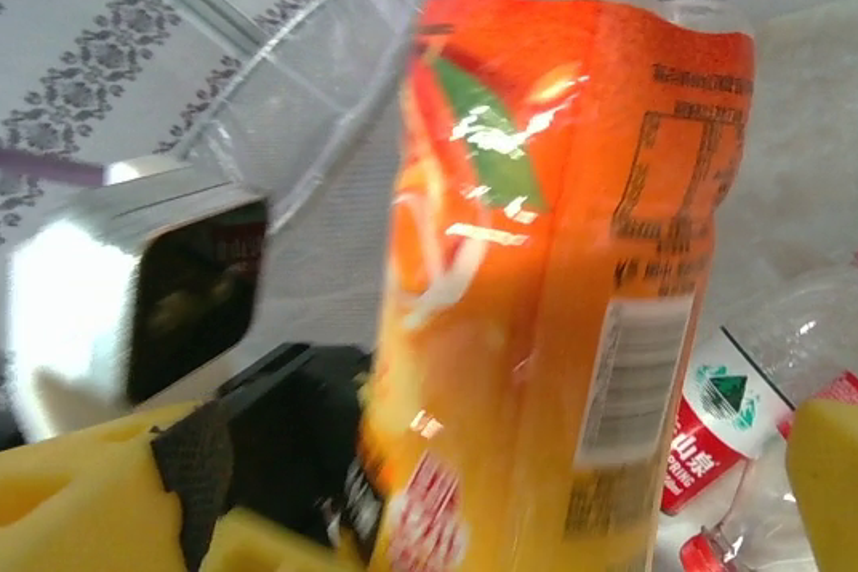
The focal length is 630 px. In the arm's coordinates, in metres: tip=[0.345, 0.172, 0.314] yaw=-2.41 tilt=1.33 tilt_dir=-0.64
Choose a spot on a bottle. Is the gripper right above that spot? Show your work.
Bottle: pixel (783, 348)
Going straight down, the gripper lands at: (609, 491)
Offset right in the image ≈ -0.006 m (measured in the arm's xy plane; from this camera angle, the point appears right of the landing spot)
Offset up in the image ≈ 0.143 m
Image right, in the arm's axes = (cos(yaw), sin(yaw)) = (cos(-2.41), sin(-2.41)) = (-0.744, -0.668)
Image up, in the arm's axes = (-sin(yaw), cos(yaw)) = (0.668, -0.744)
Move = offset right × image right + offset up × image up = -0.006 × (-0.744, -0.668) + 0.143 × (0.668, -0.744) = (0.100, -0.102) m
New position = tip + move = (0.345, 0.172) + (0.100, -0.102) = (0.445, 0.070) m
Length of the move = √(0.100² + (-0.102)²) = 0.143 m
Lined up (within 0.02 m)? 0.143 ≥ 0.02, so no
